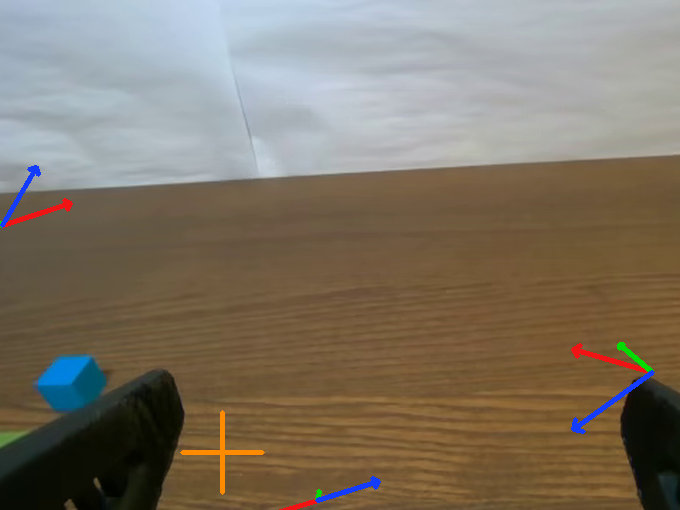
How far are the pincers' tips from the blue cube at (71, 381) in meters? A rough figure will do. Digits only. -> 0.31
